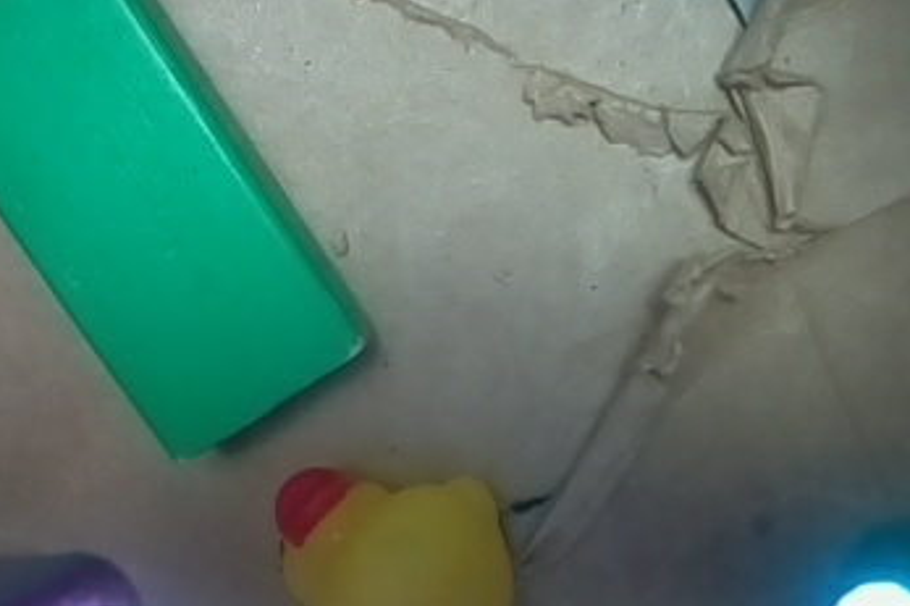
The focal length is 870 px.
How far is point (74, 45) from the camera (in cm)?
10.2
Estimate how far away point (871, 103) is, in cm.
11.1
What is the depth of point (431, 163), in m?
0.118
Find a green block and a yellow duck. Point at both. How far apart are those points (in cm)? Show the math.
Green block: pixel (77, 106), depth ≈ 10.3 cm
Yellow duck: pixel (402, 573), depth ≈ 10.4 cm
Gap in the image plane ≈ 6.9 cm
Depth gap = 10.4 - 10.3 = 0.1 cm
Straight-line distance = √(gap in the image plane² + depth gap²) = √(6.9² + 0.1²) = 6.9 cm
